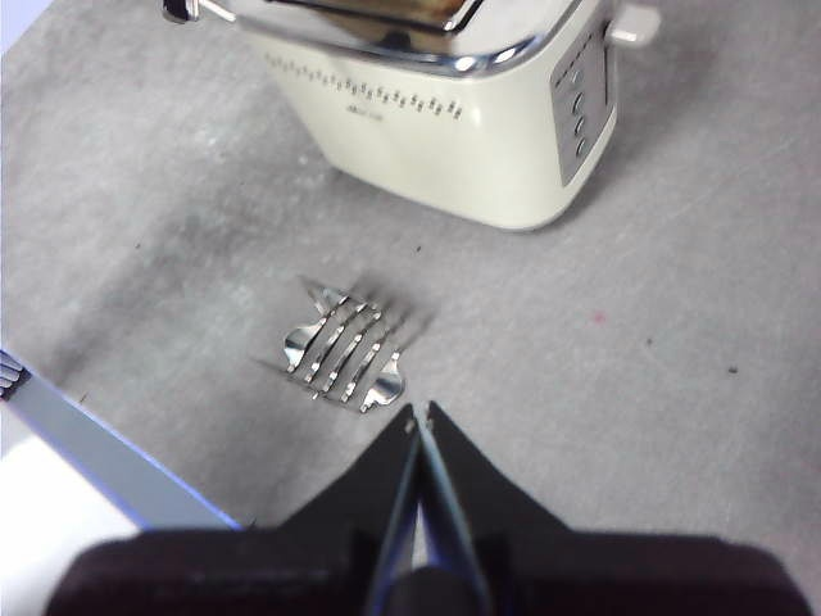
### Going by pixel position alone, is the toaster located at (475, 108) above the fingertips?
Yes.

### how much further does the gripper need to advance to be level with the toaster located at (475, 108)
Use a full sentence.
Measured along the approach axis, the fingertips are short of the toaster located at (475, 108) by 24.5 cm.

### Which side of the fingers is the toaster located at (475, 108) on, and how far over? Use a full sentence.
Centering the tool tip on the toaster located at (475, 108) calls for a sideways translation of 3.1 cm to the right.

